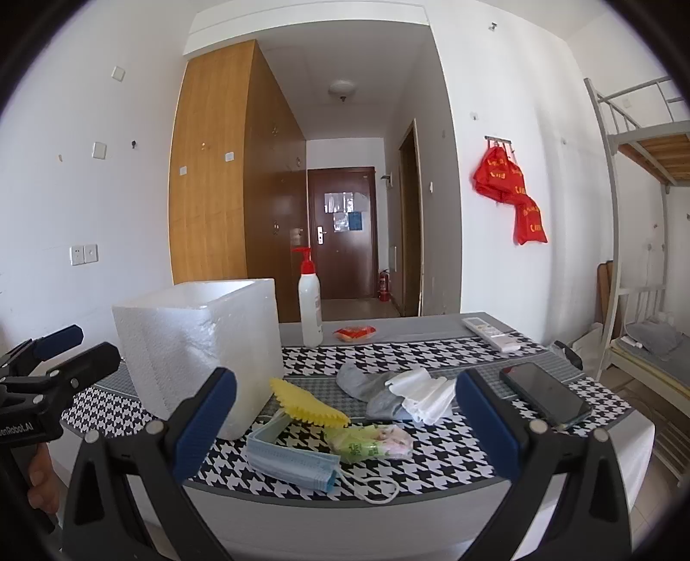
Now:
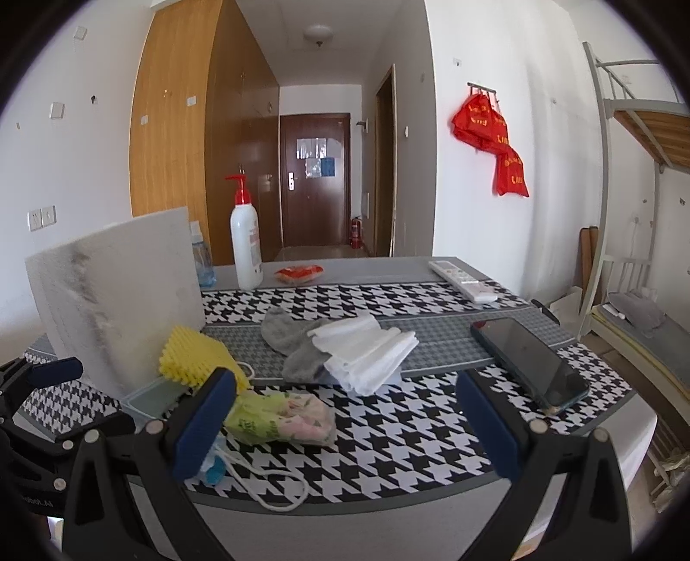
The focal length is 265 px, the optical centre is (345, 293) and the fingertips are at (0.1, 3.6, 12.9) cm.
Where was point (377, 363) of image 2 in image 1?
[435, 402]
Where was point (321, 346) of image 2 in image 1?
[396, 392]
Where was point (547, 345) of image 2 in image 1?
[560, 381]
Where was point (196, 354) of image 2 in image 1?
[303, 400]
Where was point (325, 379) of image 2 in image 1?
[399, 415]
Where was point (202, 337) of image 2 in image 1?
[294, 386]
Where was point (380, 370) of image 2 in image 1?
[438, 407]
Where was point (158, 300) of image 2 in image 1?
[257, 357]
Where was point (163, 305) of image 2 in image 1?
[260, 361]
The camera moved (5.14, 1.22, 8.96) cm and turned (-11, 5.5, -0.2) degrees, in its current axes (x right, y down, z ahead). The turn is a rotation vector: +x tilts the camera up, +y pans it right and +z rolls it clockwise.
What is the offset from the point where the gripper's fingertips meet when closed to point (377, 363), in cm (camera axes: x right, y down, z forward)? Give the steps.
Match in image 1: (435, 402)
Lens distortion: too large to triangulate
Depth ≈ 22.1 cm
Right of the camera ≈ 2.7 cm
Down from the camera ≈ 6.0 cm
From the fingertips = (right, down, depth) - fingertips = (2.7, 6.0, 22.1) - (0.1, 3.6, 12.9) = (2.6, 2.4, 9.2) cm
If I closed now, would that point be between the fingertips? no
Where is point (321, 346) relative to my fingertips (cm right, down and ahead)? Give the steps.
Match in image 1: (396, 392)
Lens distortion: too large to triangulate
Depth ≈ 22.6 cm
Right of the camera = (x - centre x) × depth / focal length = (321 - 345) × 22.6 / 265 = -2.0 cm
Down from the camera = (y - centre y) × depth / focal length = (346 - 293) × 22.6 / 265 = 4.5 cm
From the fingertips = (right, down, depth) - fingertips = (-2.0, 4.5, 22.6) - (0.1, 3.6, 12.9) = (-2.1, 0.9, 9.7) cm
If I closed now, would that point be between the fingertips? no
